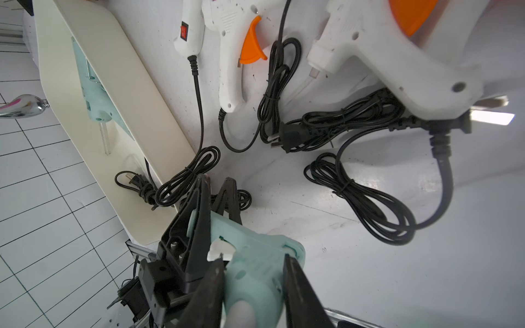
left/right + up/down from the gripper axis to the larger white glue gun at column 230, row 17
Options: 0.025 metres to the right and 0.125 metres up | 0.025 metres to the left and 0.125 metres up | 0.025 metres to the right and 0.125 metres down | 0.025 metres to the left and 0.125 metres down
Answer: 0.025 metres to the left and 0.125 metres up
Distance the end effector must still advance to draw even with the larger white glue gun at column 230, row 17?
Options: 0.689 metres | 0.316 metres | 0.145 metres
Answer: 0.145 metres
